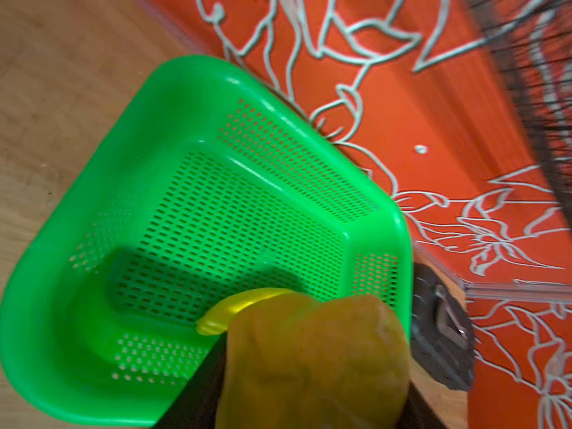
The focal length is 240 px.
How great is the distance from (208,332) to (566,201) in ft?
1.805

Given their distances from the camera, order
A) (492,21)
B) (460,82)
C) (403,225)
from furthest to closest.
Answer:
(403,225), (460,82), (492,21)

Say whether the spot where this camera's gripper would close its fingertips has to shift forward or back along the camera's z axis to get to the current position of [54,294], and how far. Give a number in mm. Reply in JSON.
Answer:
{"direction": "forward", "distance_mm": 53}

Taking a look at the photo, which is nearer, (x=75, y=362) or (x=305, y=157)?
(x=75, y=362)

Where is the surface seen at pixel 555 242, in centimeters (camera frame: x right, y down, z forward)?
(53.0, 5.2, 44.7)

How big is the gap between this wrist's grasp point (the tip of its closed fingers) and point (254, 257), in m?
0.221

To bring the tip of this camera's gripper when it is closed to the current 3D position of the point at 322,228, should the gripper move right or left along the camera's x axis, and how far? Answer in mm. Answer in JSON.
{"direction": "right", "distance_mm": 57}

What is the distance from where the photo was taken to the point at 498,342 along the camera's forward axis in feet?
2.090

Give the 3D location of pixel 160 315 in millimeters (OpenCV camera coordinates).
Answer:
(-122, 91, 245)

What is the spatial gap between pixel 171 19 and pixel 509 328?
973 millimetres

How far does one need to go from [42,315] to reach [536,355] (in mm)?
906

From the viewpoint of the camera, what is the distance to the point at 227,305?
25.8 cm

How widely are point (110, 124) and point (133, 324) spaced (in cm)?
18.4

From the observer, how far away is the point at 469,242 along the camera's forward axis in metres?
0.540

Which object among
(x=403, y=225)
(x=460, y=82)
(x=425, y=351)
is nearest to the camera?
(x=460, y=82)

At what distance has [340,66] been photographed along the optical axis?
0.994 feet

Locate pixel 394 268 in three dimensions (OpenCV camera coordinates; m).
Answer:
(0.164, 0.075, 0.357)

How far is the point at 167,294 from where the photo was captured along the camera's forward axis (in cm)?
25.1

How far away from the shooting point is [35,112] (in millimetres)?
221

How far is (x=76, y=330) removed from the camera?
0.555 ft

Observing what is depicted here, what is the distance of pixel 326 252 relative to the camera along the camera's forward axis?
384mm

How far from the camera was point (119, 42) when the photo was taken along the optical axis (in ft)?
0.879

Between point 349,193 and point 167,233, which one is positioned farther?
point 349,193

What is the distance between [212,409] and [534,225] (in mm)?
601

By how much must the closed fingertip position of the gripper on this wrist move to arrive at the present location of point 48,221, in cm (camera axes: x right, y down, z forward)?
(-13.8, -4.4, 4.8)

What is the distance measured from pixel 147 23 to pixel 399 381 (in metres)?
0.393

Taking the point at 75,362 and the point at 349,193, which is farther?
the point at 349,193
